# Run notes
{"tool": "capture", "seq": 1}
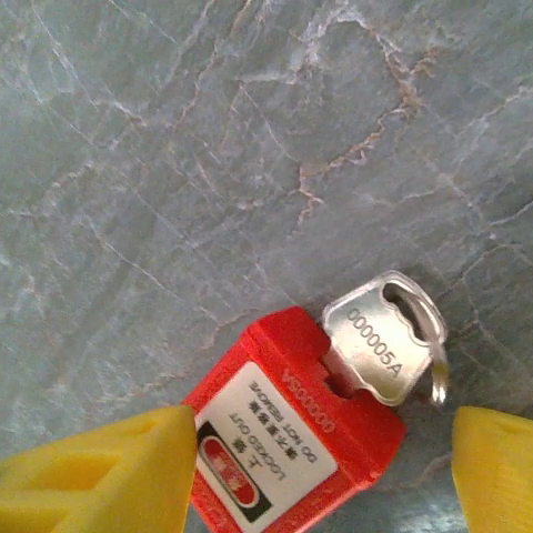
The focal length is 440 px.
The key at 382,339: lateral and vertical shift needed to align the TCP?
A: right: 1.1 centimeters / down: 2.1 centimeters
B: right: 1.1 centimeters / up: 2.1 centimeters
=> B: right: 1.1 centimeters / up: 2.1 centimeters
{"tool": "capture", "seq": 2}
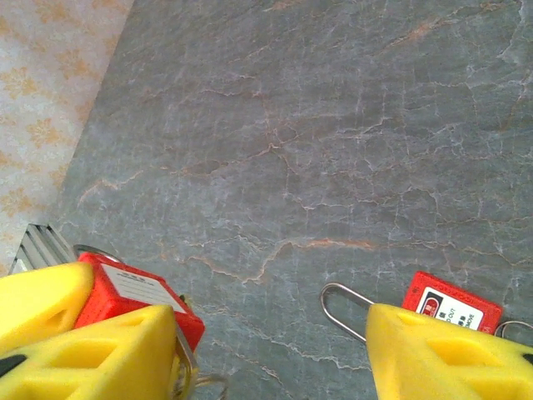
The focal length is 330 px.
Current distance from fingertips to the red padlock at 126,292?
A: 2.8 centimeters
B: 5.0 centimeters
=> B: 5.0 centimeters
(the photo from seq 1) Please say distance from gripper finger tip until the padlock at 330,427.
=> 1.2 centimeters
